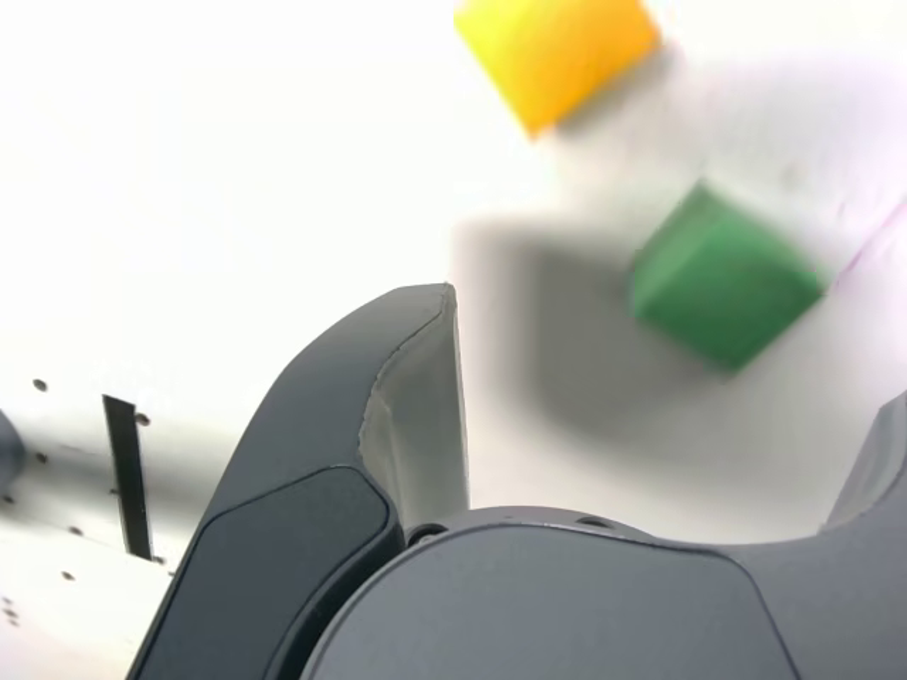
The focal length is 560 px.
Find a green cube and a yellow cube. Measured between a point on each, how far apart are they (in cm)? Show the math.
Green cube: pixel (719, 282), depth ≈ 16.5 cm
Yellow cube: pixel (549, 53), depth ≈ 14.2 cm
Offset in the image plane ≈ 7.9 cm
Depth offset = 16.5 − 14.2 = 2.3 cm
Distance = √(offset in the image plane² + depth offset²) = √(7.9² + 2.3²) = 8.2 cm
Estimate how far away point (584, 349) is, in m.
0.231
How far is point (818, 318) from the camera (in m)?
0.203
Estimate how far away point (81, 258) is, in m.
0.263
